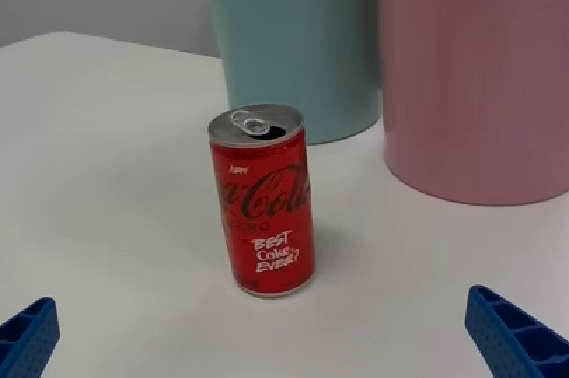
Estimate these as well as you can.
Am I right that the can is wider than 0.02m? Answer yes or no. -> yes
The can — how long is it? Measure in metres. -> 0.112m
